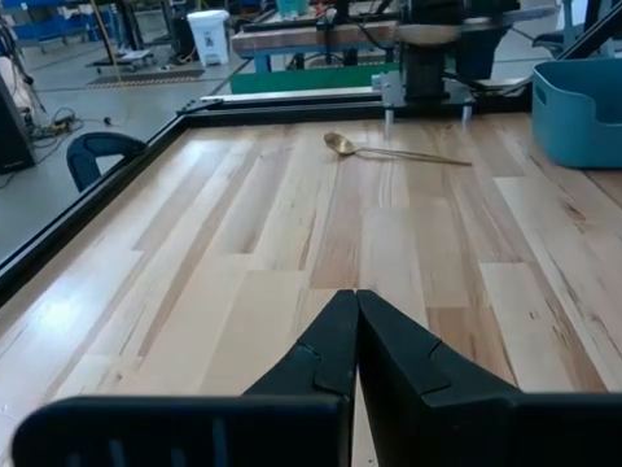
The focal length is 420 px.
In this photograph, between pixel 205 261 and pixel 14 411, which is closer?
pixel 14 411

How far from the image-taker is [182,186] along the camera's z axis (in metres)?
0.483

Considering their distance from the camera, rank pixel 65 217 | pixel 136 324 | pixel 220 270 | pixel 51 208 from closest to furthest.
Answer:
1. pixel 136 324
2. pixel 220 270
3. pixel 65 217
4. pixel 51 208

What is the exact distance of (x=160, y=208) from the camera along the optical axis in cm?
44.5

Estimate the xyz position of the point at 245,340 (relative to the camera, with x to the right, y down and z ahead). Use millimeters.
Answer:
(-43, 70, 274)

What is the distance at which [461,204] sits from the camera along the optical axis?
39.0cm

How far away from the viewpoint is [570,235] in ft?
1.094

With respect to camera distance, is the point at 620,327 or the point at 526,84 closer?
the point at 620,327

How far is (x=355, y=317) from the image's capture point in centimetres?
8.6

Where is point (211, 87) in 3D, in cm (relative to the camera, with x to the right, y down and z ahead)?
(-101.6, -149.5, 433.0)

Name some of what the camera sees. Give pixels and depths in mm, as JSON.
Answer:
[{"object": "gold spoon", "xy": [388, 151], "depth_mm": 514}]

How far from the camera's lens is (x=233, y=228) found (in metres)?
0.394

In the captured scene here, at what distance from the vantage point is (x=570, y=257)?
31.0 cm

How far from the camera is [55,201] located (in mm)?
2612

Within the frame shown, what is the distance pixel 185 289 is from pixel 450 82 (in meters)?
0.502

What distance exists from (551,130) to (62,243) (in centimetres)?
49.4

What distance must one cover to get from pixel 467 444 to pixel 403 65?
0.611m

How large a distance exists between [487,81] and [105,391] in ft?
2.052
